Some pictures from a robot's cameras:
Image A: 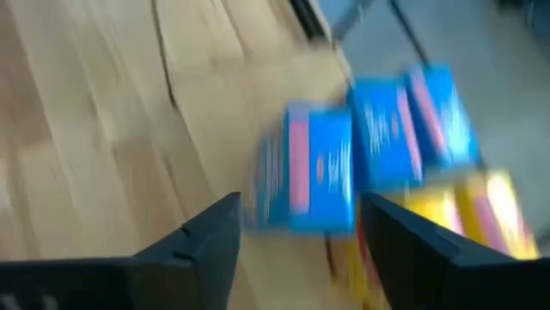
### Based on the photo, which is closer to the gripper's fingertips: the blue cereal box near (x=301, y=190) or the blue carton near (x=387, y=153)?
the blue cereal box

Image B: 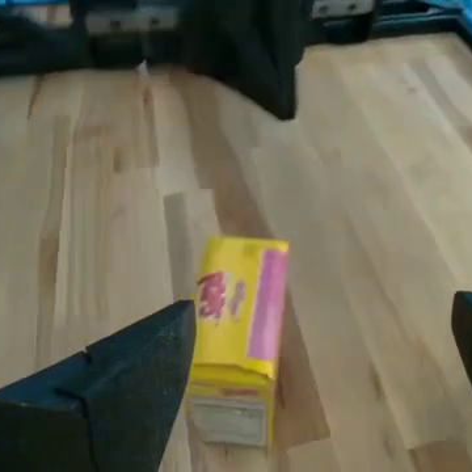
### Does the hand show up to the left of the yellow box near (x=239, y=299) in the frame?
no

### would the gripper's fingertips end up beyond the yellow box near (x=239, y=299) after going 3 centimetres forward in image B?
no

